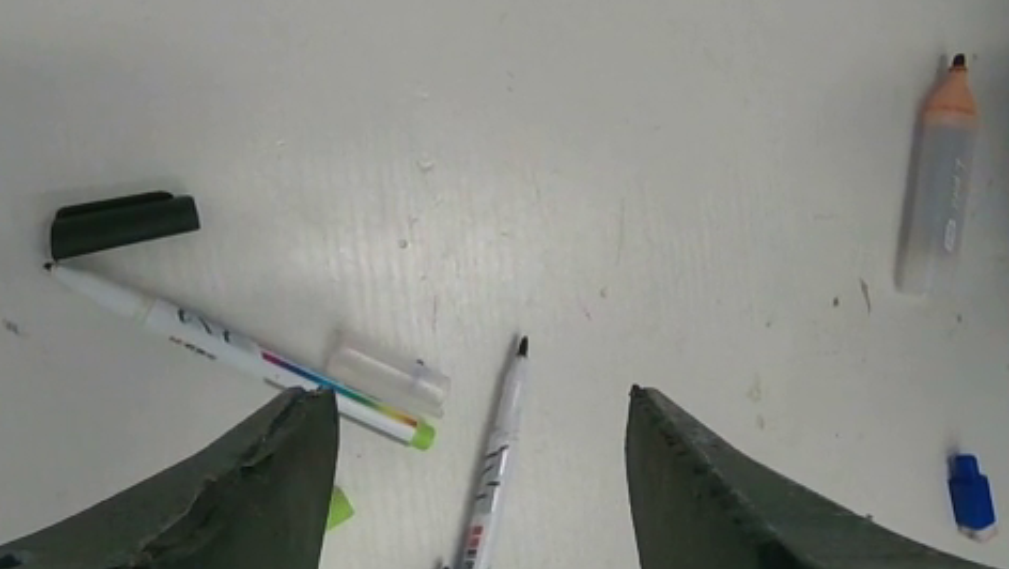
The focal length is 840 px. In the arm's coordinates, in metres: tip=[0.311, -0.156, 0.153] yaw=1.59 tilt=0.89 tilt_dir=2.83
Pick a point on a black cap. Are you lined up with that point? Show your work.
Black cap: at (125, 225)
Where the gripper would land if lowered vertically: (326, 339)
Error right in the image ≈ -0.061 m
Error up in the image ≈ 0.035 m
Image right, in the arm's axes = (cos(yaw), sin(yaw)) = (cos(1.59), sin(1.59)) = (-0.019, 1.000)
Image up, in the arm's axes = (-sin(yaw), cos(yaw)) = (-1.000, -0.019)
Move = error right * image right + error up * image up = -0.061 * (-0.019, 1.000) + 0.035 * (-1.000, -0.019) = (-0.034, -0.062) m
New position = tip + move = (0.311, -0.156) + (-0.034, -0.062) = (0.277, -0.218) m
Length of the move = sqrt((-0.034)^2 + (-0.062)^2) = 0.071 m
Lined up (within 0.02 m)? 0.071 >= 0.02, so no
